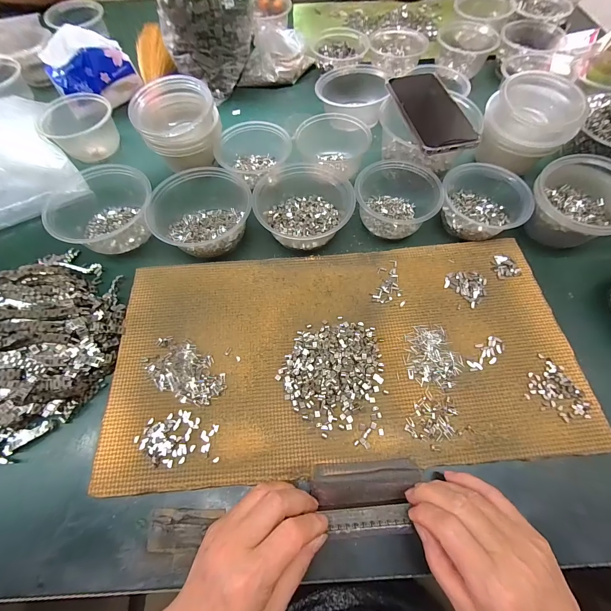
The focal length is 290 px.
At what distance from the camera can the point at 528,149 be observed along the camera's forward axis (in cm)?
43.5

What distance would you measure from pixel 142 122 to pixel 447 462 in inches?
22.58

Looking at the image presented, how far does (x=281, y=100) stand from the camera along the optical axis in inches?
22.72

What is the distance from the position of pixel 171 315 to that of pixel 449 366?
1.117 feet

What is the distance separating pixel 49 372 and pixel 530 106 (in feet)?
2.36

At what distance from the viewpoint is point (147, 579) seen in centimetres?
25.5

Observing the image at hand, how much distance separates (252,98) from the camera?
1.899 ft

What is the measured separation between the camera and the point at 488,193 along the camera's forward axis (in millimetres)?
425

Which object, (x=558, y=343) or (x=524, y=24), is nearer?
(x=558, y=343)

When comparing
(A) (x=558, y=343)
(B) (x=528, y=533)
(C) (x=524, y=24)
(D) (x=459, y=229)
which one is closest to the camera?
(B) (x=528, y=533)

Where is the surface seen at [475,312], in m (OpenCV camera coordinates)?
(0.212, 0.008, 0.357)

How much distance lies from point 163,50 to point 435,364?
0.75 m

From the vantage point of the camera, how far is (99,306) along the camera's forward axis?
35.5 centimetres

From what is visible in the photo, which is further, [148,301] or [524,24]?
[524,24]

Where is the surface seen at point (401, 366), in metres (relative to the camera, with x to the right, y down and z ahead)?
(0.111, 0.071, 0.330)

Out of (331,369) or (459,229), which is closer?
(331,369)

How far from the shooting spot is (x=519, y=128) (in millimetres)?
418

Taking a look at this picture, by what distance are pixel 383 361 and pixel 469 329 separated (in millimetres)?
115

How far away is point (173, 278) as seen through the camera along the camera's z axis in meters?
0.39

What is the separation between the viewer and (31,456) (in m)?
0.30

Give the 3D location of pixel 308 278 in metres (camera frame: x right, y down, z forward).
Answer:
(0.004, -0.036, 0.387)

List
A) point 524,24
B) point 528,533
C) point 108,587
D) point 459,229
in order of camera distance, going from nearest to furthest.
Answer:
1. point 528,533
2. point 108,587
3. point 459,229
4. point 524,24

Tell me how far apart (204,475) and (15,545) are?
0.602 ft
